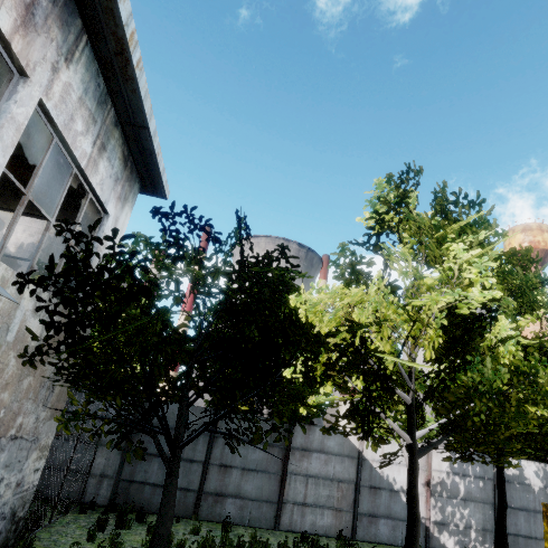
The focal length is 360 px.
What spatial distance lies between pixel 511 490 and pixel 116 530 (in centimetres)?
1482

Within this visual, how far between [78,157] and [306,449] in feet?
39.4

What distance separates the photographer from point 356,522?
12586 millimetres

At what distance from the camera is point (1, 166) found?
18.4 ft

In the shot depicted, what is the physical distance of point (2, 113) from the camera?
18.4 ft

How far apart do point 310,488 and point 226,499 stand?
10.2ft

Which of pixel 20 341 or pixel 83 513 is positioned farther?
pixel 83 513

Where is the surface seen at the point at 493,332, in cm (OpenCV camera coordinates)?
(626, 170, 981)

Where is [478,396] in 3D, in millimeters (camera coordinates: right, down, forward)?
(4078, 2456, 6805)

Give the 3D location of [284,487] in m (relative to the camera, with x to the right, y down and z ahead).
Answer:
(0.42, 7.90, 12.70)

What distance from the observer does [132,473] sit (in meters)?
12.4

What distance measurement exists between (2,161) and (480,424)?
9235 millimetres

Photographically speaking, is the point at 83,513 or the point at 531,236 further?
the point at 531,236

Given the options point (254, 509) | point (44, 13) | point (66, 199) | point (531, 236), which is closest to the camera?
point (44, 13)

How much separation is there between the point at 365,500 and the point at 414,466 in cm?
767

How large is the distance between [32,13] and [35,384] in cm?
654

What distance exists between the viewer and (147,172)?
35.9ft

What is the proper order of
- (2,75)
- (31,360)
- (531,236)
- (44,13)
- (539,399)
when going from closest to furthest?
1. (31,360)
2. (44,13)
3. (539,399)
4. (2,75)
5. (531,236)

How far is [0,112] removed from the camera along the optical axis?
5597 mm

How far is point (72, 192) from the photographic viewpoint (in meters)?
10.8

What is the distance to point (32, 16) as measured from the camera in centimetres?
573

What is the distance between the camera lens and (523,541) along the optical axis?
1305cm
